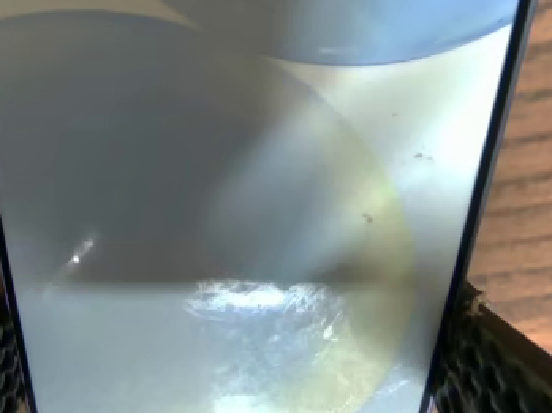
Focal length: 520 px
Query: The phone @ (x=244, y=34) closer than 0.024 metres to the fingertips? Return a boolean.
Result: False
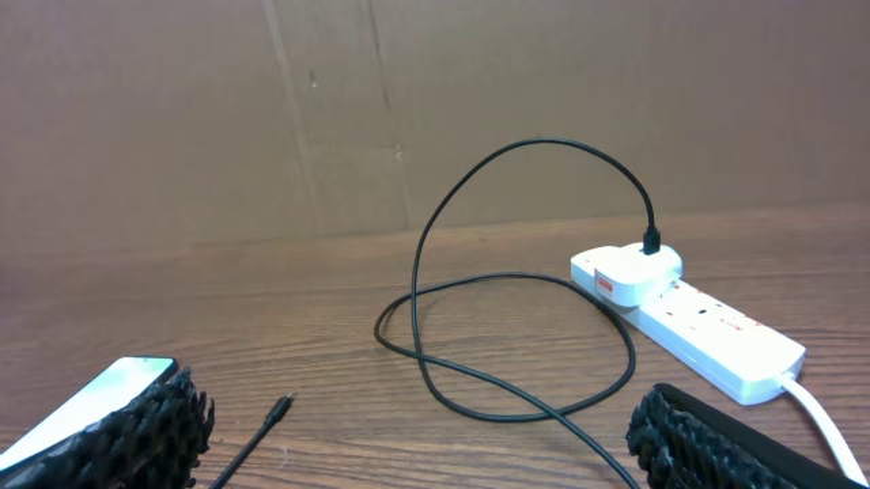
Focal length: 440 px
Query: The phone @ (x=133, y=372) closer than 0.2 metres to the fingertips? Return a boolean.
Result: False
